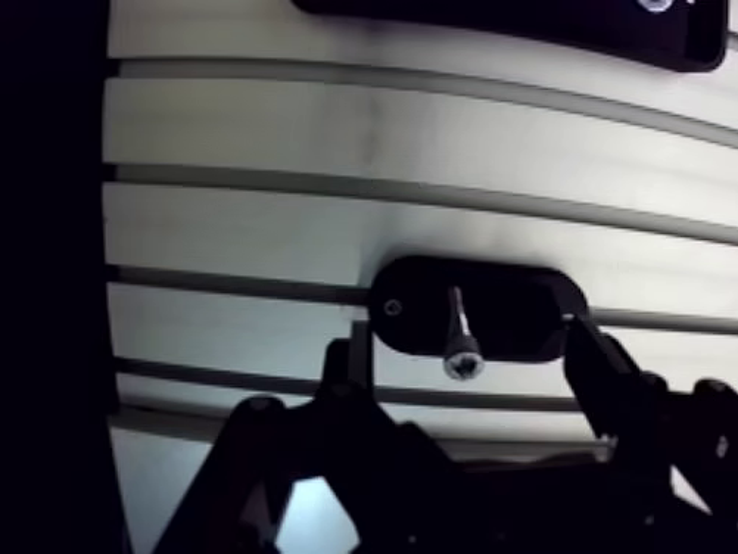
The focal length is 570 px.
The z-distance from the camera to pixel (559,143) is 24cm.
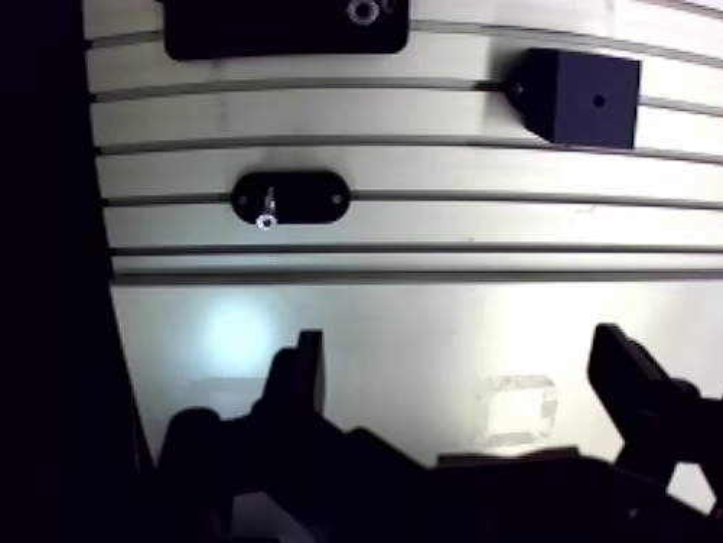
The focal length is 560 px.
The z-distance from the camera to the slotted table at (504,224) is 50cm.
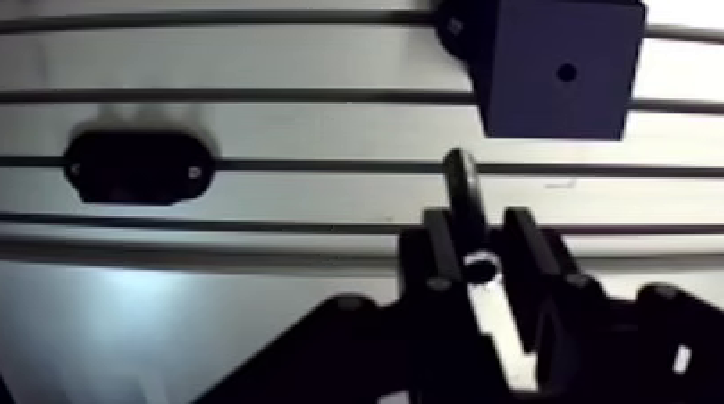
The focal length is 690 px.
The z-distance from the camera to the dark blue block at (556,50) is 31cm.
